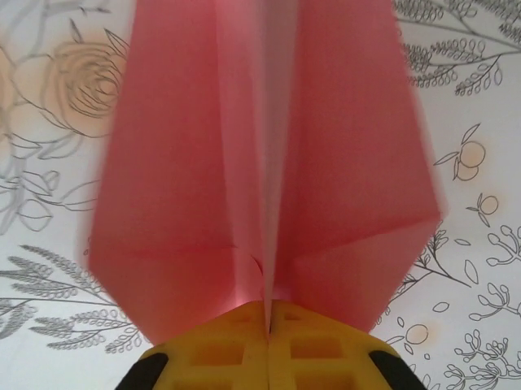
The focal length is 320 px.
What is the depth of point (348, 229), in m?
0.106
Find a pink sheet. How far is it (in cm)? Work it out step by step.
Location: (266, 176)
Endpoints: (104, 171), (428, 171)
Size in pixels = 428 − 104 = 324 px
Physical size ≈ 10.4 cm
Depth = focal length × physical size / size in pixels = 320 × 10.4 / 324 = 10.3 cm
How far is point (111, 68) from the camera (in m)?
0.089
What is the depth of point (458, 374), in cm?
12.7
